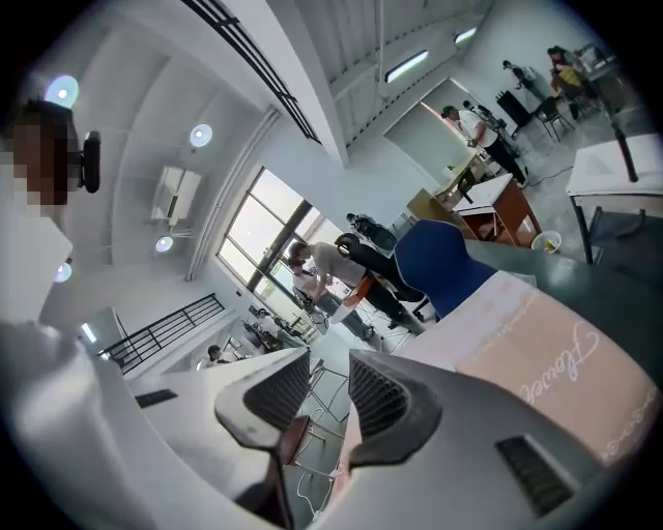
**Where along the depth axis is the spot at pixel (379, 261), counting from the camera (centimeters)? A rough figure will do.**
It's about 109 cm away.

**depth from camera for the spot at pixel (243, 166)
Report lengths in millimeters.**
Roughly 3403 mm from the viewpoint.

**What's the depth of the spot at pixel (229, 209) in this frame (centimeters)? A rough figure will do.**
It's 391 cm away.

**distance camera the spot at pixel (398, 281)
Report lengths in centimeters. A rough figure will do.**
I'd say 117 cm.

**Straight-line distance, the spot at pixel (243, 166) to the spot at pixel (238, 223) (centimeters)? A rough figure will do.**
Looks like 172 cm.

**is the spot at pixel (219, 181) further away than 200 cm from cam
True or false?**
true

